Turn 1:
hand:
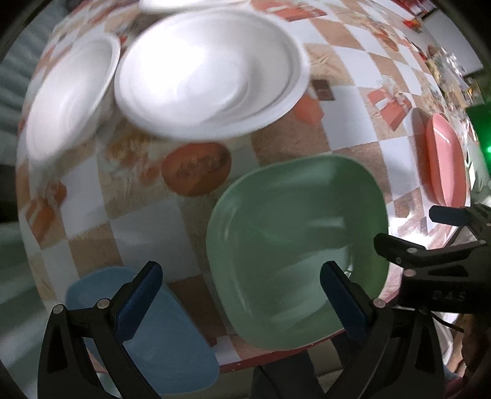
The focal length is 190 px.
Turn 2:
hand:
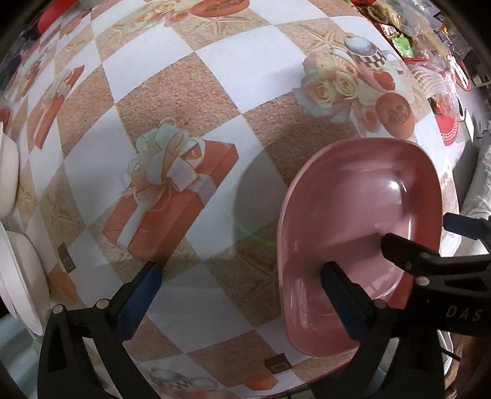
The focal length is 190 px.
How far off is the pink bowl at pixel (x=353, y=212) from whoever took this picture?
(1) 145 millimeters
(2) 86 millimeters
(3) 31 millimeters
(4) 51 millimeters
2
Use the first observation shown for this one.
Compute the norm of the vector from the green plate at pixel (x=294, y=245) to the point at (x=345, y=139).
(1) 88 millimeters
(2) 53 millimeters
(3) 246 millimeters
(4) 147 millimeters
1
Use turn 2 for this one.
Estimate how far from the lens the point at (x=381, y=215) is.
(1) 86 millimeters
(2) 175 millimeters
1
